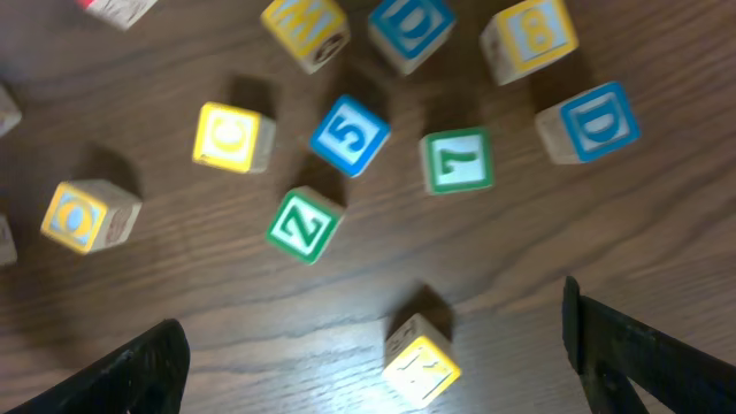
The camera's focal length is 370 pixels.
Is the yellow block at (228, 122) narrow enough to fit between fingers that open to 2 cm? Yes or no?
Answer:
No.
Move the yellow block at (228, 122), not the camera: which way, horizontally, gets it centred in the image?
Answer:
right
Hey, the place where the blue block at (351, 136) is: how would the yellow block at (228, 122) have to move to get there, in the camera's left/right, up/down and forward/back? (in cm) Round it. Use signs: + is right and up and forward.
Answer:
(6, -1, 0)
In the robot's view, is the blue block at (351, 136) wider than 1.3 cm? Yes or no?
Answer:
Yes.
